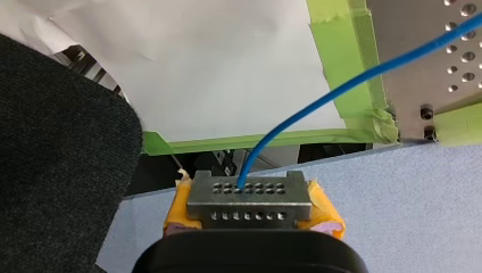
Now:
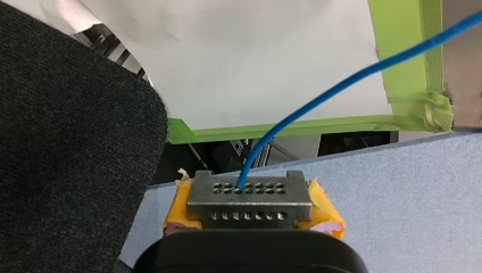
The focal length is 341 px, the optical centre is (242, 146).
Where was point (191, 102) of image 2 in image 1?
[164, 117]
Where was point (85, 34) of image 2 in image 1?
[65, 54]
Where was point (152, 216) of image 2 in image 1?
[130, 226]
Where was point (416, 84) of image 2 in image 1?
[363, 102]
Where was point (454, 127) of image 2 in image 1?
[400, 140]
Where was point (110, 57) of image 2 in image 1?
[87, 75]
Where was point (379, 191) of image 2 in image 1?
[339, 198]
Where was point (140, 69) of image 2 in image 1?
[116, 87]
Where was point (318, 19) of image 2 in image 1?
[271, 45]
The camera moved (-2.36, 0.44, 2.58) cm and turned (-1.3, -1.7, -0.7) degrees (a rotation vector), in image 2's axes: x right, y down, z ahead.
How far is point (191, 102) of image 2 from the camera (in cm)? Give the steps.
In image 1: (164, 117)
Lens distortion: small
Corrected for the turn = (164, 117) rotated by (1.3, 1.7, 0.7) degrees = (175, 109)
Parallax in x = 175 - 191 = -16 px
Pixels from centre = 175 - 242 = -67 px
Depth = (focal length · move right - pixels from centre · move ahead) / parallax = (341 · (-2.36) - (-67) · 2.58) / (-16) = (-804.76 - (-172.86)) / (-16) = -631.9 / (-16) = 39.5 cm
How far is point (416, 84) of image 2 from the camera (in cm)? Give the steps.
In image 1: (363, 102)
Lens distortion: small
Corrected for the turn = (363, 102) rotated by (1.3, 1.7, 0.7) degrees = (376, 95)
Parallax in x = 376 - 416 = -40 px
Pixels from centre = 376 - 242 = 134 px
Depth = (focal length · move right - pixels from centre · move ahead) / parallax = (341 · (-2.36) - 134 · 2.58) / (-40) = (-804.76 - 345.72) / (-40) = -1150.48 / (-40) = 28.8 cm
